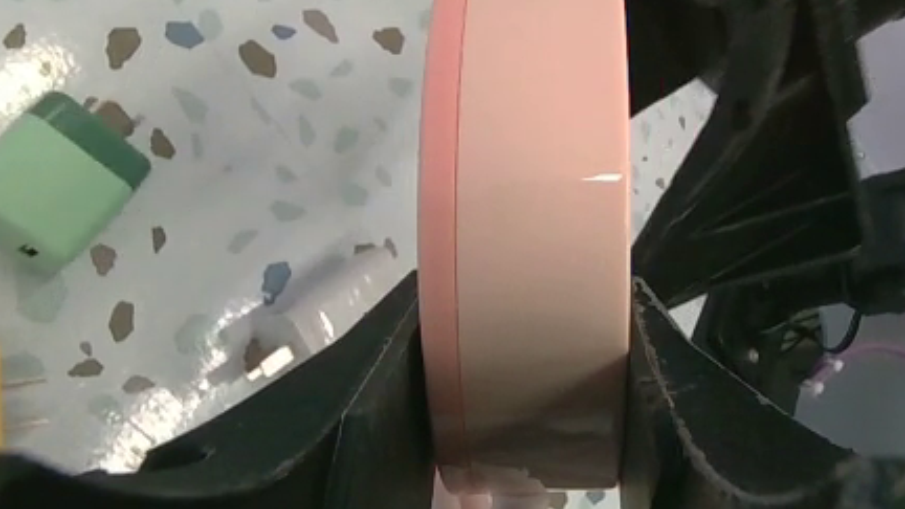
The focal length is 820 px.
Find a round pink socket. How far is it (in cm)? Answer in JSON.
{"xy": [524, 122], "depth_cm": 10.2}
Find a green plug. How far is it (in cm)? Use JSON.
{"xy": [59, 174], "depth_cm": 25.5}
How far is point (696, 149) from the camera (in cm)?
23.2
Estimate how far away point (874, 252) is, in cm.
53.7
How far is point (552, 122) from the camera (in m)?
0.103
